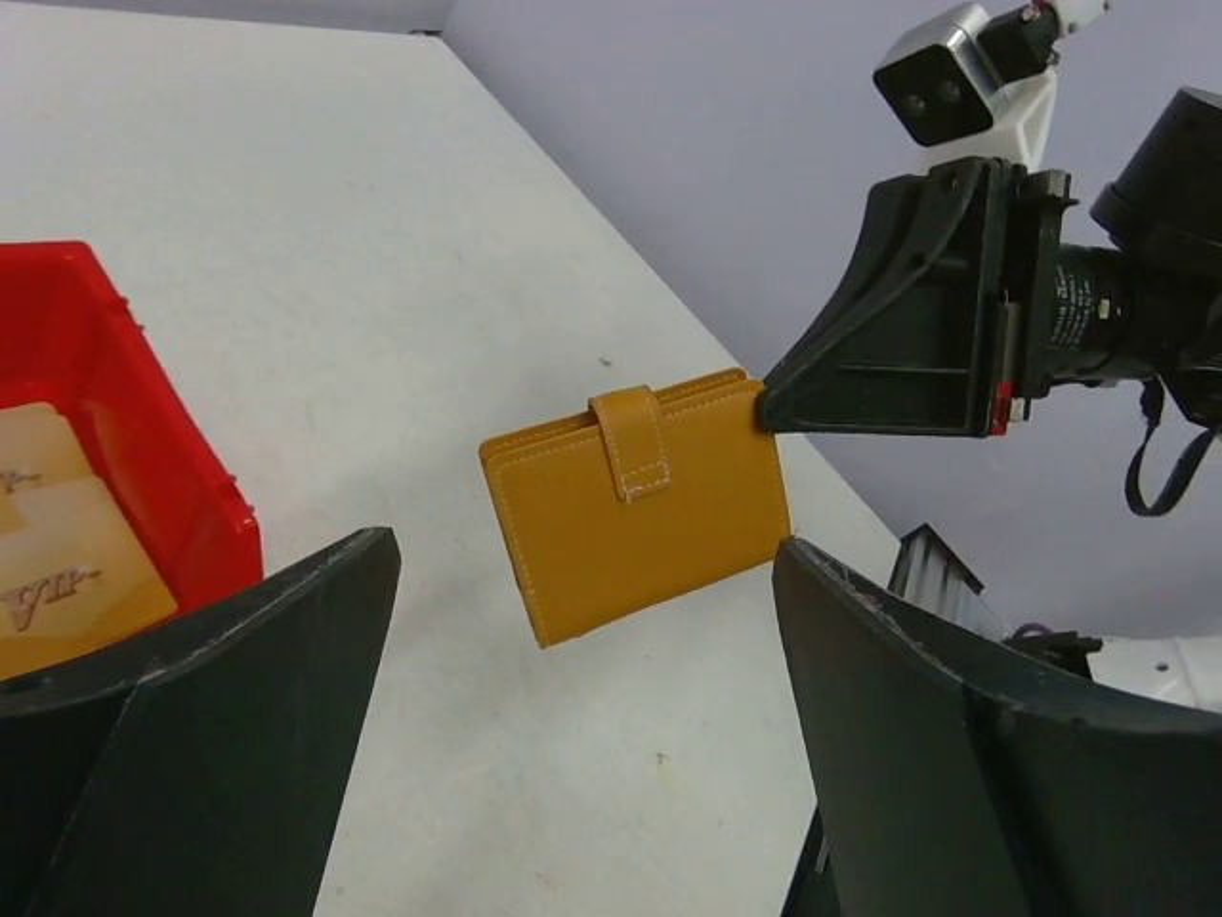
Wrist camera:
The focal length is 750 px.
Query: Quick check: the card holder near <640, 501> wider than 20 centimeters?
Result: no
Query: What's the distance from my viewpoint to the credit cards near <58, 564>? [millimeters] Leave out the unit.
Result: 287
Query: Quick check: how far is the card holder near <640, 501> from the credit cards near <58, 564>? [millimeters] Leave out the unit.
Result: 226
